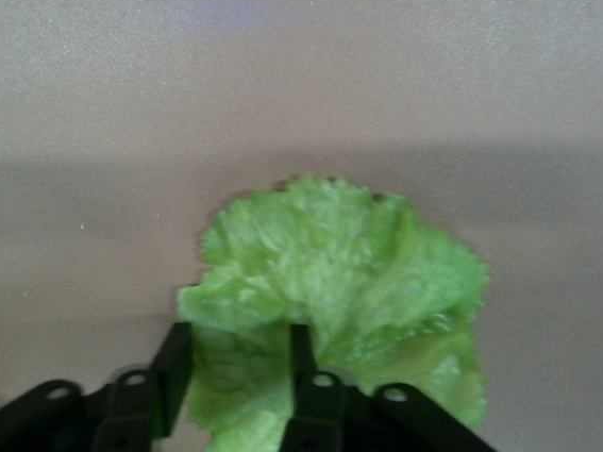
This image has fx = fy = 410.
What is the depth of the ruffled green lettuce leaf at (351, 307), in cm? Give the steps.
Actual span ≈ 10.9 cm
Edge pixels: (191, 322), (481, 295)
Span in pixels = √((481 - 191)² + (322 - 295)²) = 291 px
Distance from the camera = focal length · actual span / span in pixels = 410 · 10.9 / 291 = 15.4 cm
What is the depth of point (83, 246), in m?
0.159
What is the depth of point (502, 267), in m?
0.159
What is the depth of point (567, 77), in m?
0.143
